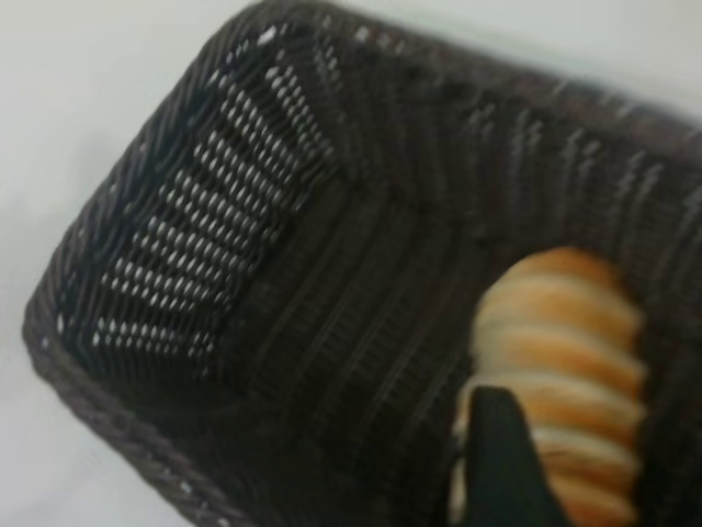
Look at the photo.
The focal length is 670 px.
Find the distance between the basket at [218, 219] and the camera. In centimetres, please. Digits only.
35.1
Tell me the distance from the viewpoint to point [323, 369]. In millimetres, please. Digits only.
351
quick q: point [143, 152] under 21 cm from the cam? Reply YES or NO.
NO
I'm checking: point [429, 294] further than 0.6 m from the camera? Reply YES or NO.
NO
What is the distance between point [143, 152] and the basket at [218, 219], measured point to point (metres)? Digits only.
0.058
